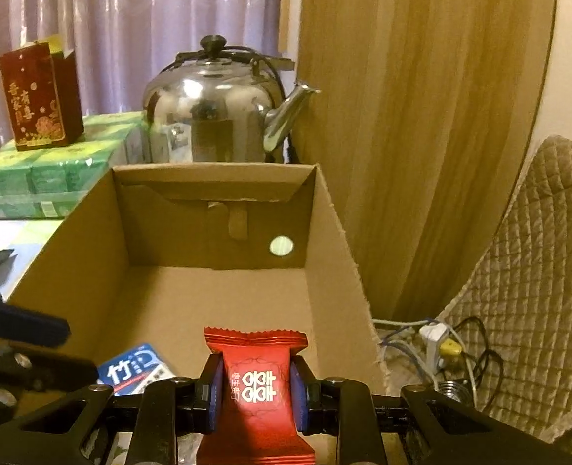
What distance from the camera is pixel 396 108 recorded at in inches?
24.76

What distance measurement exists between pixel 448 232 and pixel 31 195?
80.1 centimetres

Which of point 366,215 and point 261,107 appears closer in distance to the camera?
point 261,107

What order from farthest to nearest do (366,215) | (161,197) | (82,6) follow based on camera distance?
(82,6) > (366,215) > (161,197)

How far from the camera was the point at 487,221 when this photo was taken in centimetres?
75.2

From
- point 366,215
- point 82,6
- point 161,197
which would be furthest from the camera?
point 82,6

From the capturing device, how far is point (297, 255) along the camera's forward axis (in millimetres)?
423

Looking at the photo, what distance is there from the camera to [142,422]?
6.6 centimetres

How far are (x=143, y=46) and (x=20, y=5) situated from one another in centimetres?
60.7

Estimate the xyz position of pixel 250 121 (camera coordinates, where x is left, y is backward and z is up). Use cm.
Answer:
(4.8, -50.4, 15.6)

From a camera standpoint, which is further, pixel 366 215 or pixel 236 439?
pixel 366 215

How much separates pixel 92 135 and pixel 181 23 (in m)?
0.95

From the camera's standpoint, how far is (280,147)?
0.54 m

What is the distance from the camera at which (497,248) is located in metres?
0.67

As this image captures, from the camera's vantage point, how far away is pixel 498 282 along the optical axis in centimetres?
64.7

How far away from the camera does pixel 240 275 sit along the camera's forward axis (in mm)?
416

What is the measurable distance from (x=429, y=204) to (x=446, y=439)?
730 millimetres

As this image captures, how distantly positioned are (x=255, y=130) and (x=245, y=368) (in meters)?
0.44

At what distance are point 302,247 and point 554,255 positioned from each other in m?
0.44

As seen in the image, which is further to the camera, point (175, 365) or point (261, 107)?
point (261, 107)

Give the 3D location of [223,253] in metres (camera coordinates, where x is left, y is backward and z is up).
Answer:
(0.069, -0.410, -0.023)

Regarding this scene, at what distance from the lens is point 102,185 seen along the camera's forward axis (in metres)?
0.32

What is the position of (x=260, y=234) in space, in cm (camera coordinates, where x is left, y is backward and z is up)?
(2.7, -40.1, -0.3)
